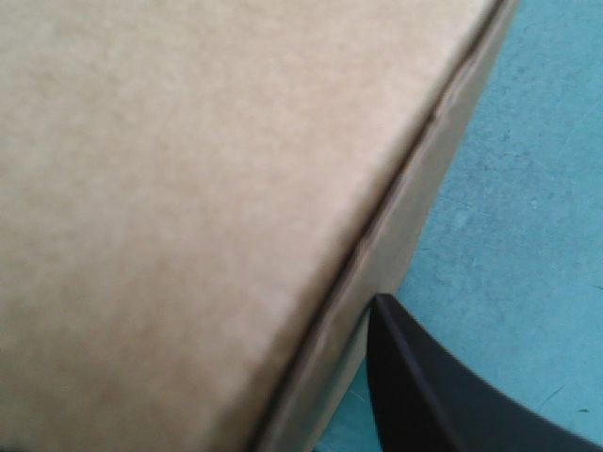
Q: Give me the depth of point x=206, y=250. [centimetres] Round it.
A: Depth: 7 centimetres.
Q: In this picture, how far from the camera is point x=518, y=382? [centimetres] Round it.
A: Around 21 centimetres.
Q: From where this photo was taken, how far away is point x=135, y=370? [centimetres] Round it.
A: Maybe 6 centimetres.
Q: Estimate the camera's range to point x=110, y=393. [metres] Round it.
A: It's about 0.06 metres away.
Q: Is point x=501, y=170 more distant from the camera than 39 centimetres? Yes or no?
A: No.
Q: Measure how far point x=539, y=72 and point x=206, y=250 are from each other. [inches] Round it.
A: About 9 inches, straight-line.
